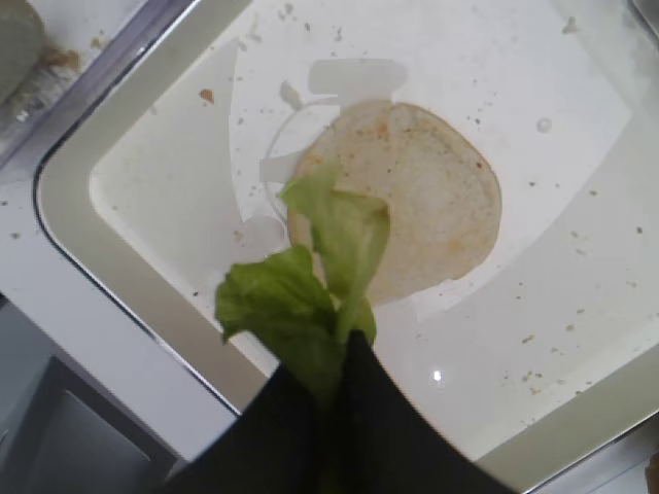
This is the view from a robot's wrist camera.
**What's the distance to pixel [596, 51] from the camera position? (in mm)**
203 mm.

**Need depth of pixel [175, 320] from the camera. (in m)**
The depth is 0.23 m.

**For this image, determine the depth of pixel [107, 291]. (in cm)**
Roughly 22 cm.

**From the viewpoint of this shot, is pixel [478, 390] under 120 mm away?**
Nope.

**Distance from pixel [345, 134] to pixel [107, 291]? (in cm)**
It comes to 12 cm.

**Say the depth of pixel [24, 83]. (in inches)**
It's 9 in away.

